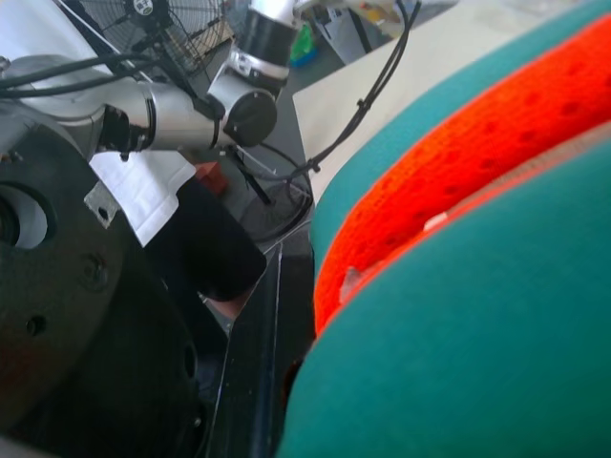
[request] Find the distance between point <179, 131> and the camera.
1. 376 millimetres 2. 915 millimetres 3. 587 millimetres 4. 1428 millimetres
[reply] 1.
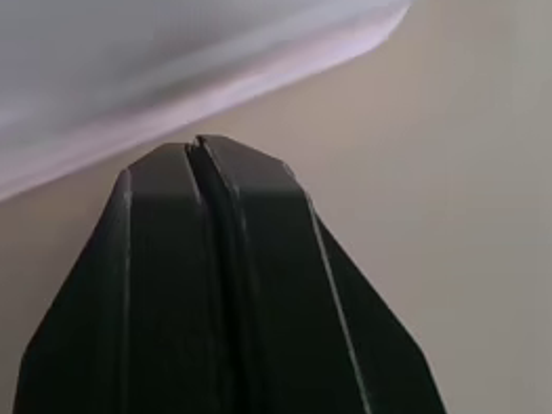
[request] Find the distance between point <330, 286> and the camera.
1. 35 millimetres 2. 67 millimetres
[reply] 2.
